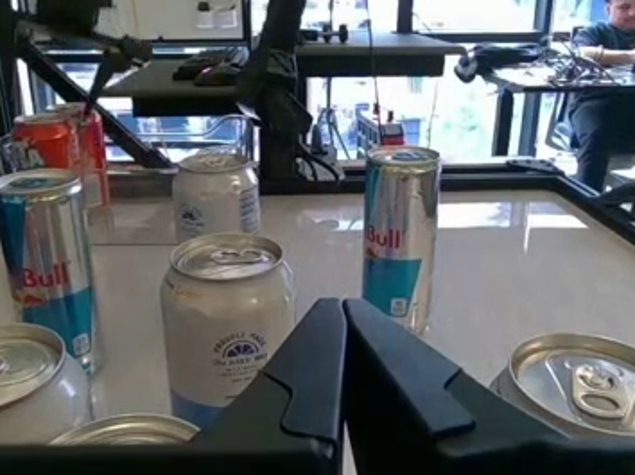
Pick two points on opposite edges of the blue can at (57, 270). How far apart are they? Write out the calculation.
Actual span: about 4.8 cm
Edges: (7, 278), (91, 266)
Span in the image = sqrt((91 - 7)^2 + (278 - 266)^2) = 85 px
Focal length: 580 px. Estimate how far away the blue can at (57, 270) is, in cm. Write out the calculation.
Distance = focal length * actual span / span in the image = 580 * 4.8 / 85 = 32.8 cm
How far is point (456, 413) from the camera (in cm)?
6.3
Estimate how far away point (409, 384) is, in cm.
7.0
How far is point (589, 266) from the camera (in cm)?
53.9
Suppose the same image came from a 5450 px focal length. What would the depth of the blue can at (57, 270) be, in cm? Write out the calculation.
Distance = focal length * actual span / span in the image = 5450 * 4.8 / 85 = 307.8 cm
